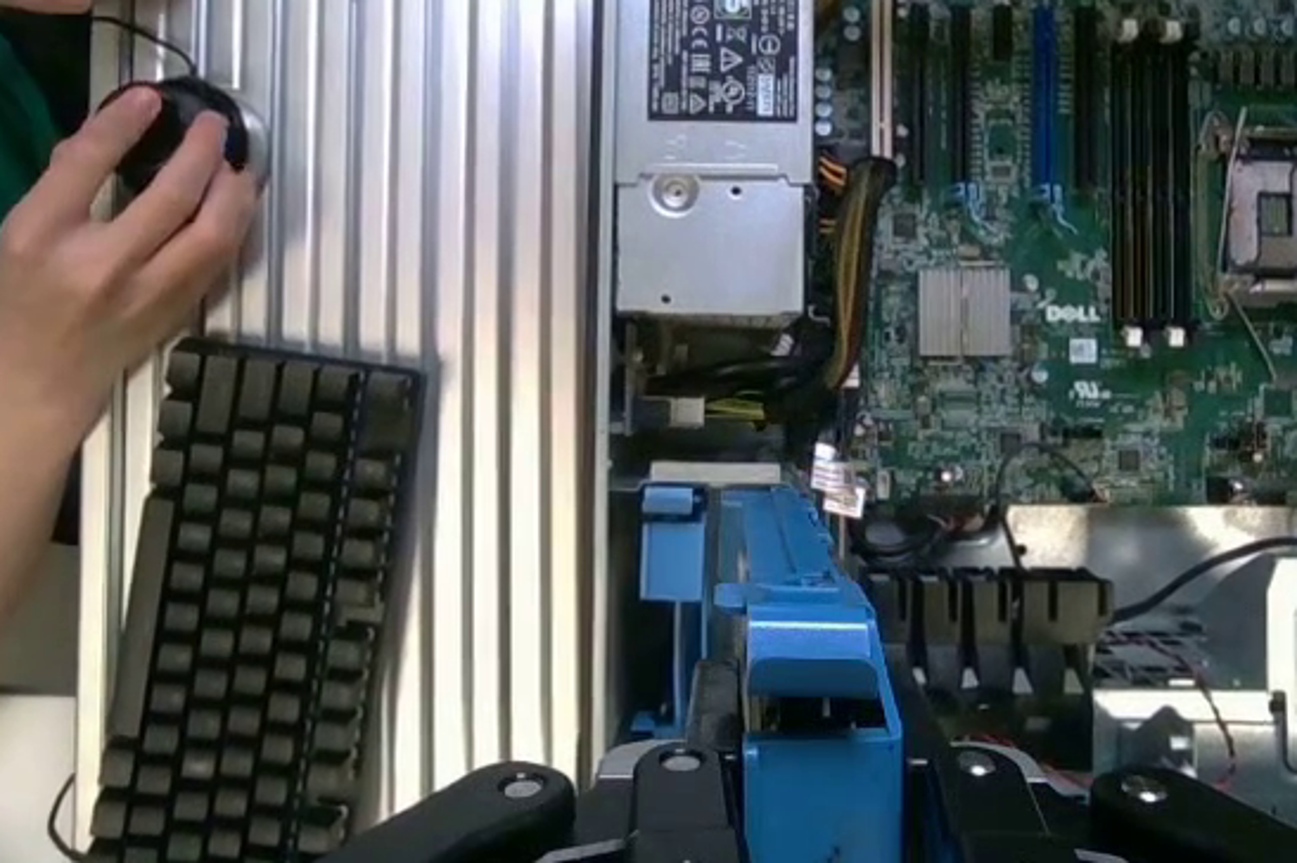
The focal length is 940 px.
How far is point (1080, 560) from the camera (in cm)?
46.3
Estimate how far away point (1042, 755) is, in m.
0.366
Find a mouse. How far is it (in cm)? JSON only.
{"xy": [174, 129], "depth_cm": 43.7}
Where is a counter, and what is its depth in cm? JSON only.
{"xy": [449, 105], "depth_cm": 48.2}
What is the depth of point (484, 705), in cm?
47.3
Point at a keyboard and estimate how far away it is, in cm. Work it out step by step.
Location: (247, 615)
Endpoints: (128, 607), (376, 648)
Size in the image = sqrt((376 - 128)^2 + (648 - 607)^2) = 251 px
Real size: about 11.7 cm
Depth = focal length * real size / size in the image = 940 * 11.7 / 251 = 43.8 cm
